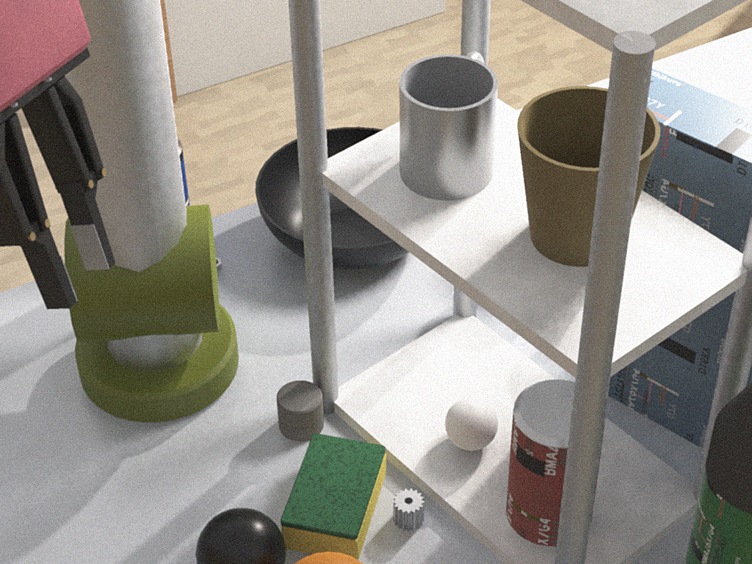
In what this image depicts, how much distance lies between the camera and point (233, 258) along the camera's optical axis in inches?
53.83

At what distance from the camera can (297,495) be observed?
3.651 ft

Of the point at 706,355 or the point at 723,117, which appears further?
the point at 706,355

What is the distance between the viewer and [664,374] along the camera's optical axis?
1.167 m

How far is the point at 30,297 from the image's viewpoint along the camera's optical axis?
1332mm

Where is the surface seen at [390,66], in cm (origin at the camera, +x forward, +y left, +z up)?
(305.7, -3.0, 45.4)

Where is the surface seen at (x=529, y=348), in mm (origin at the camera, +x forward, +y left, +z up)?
(1274, -135, -58)

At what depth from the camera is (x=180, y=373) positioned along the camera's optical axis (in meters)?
1.209

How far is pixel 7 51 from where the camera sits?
73.2 cm

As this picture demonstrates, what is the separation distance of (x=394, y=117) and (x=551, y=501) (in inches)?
75.95

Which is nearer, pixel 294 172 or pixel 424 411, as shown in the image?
pixel 424 411

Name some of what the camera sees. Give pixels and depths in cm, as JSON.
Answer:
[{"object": "cup", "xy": [563, 186], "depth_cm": 91.5}, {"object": "mug", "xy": [447, 136], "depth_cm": 98.6}]

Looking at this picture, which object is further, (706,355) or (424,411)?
(424,411)

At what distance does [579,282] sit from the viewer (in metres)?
0.959

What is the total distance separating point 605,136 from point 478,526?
17.26 inches

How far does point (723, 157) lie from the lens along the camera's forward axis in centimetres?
100.6

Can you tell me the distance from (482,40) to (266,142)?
180.2 cm

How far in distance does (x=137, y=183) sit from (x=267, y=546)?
28.7 centimetres
